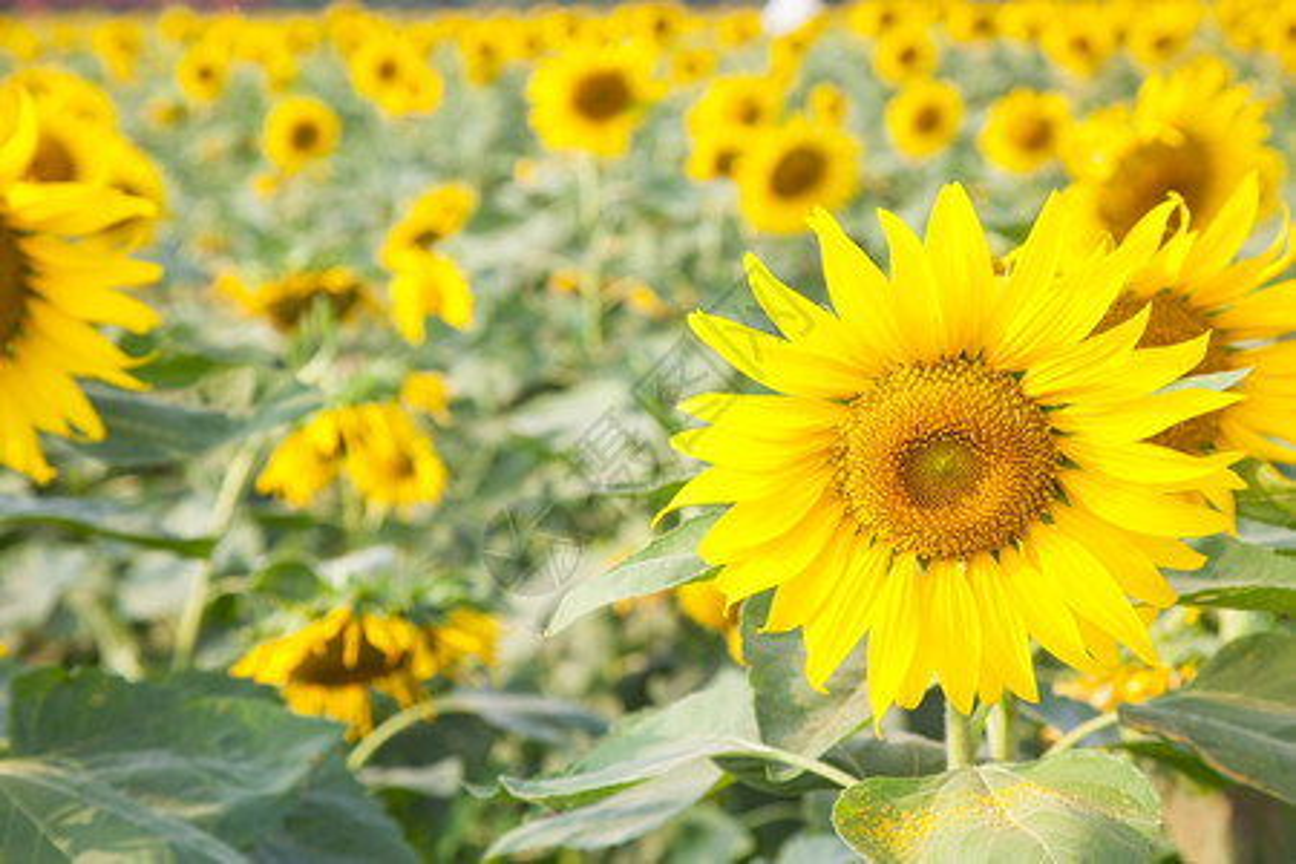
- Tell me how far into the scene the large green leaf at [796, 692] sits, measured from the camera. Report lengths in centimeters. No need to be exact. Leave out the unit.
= 75
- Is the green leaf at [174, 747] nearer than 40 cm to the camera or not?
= no
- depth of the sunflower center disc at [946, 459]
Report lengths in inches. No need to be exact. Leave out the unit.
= 27
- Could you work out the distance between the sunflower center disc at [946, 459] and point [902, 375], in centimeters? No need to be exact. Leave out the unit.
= 3
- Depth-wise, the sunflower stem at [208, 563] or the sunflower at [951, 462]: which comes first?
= sunflower
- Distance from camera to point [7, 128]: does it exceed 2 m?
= no
